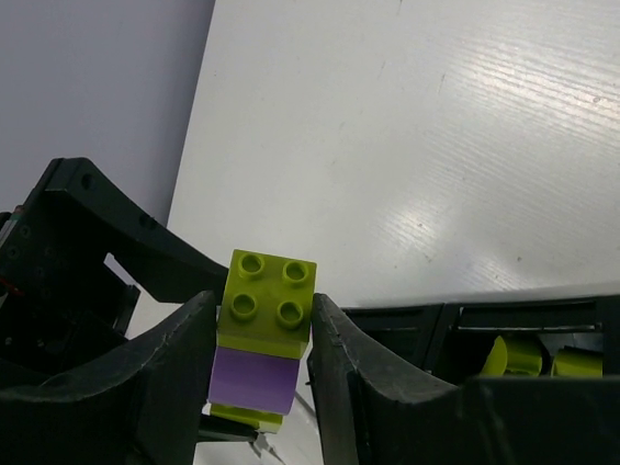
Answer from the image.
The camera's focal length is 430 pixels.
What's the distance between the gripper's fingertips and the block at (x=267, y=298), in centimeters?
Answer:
~0.2 cm
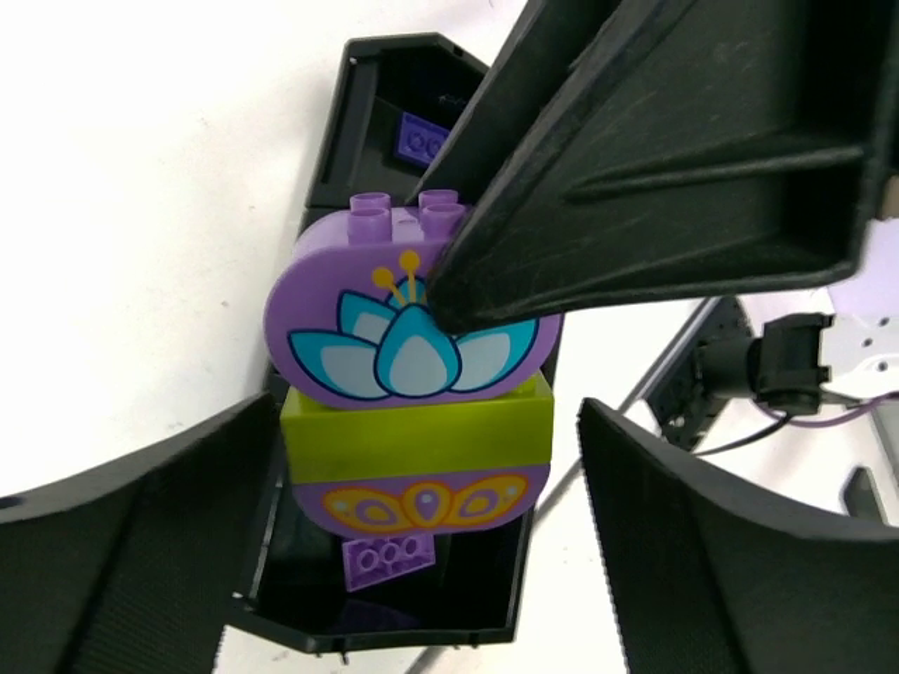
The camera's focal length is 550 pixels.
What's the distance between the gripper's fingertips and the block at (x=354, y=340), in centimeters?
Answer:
~4.2 cm
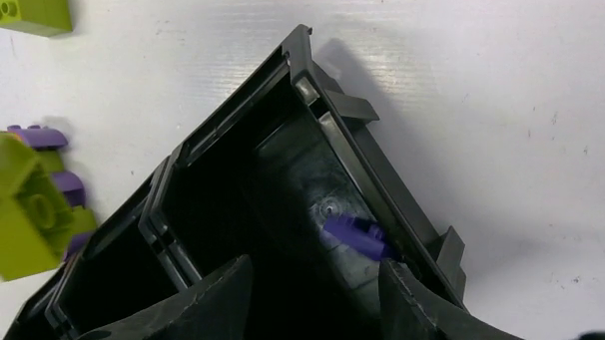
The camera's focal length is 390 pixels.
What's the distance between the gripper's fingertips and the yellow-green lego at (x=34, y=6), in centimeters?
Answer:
~29.9 cm
